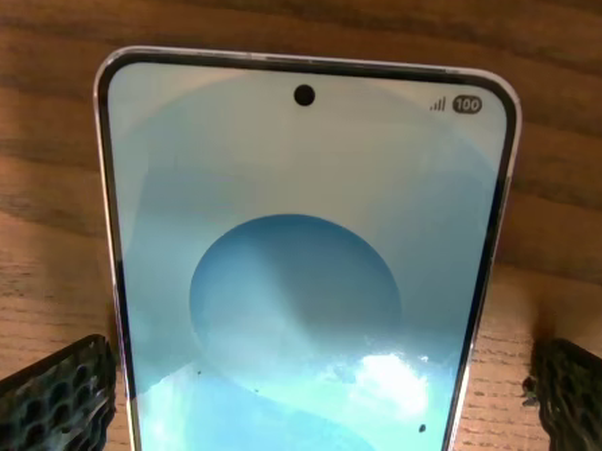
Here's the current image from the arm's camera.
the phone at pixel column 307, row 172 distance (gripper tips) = 45mm
